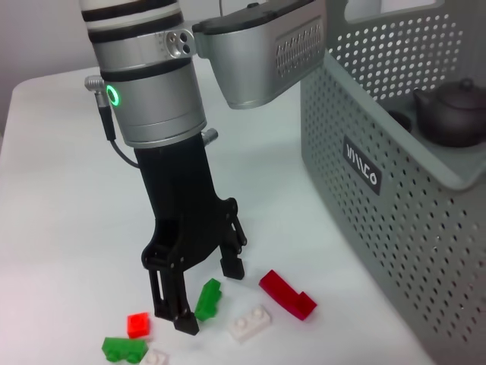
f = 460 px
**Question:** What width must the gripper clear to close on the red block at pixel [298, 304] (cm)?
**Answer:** 1.7 cm

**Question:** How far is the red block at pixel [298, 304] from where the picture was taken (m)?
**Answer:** 0.372 m

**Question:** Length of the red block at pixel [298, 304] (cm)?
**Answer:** 4.8 cm

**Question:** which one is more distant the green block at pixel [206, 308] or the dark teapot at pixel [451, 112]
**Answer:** the dark teapot

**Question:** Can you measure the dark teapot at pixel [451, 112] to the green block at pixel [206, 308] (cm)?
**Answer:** 32.5 cm

